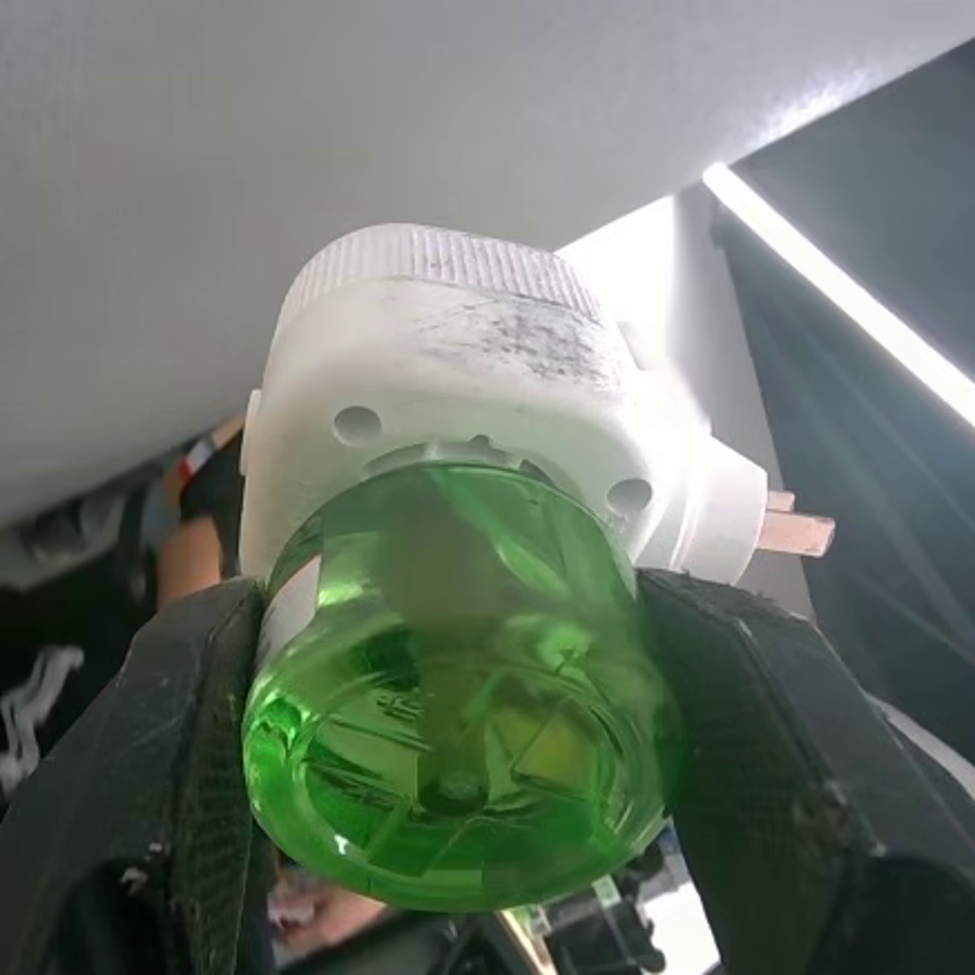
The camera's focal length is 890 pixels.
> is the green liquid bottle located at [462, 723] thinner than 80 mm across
Yes.
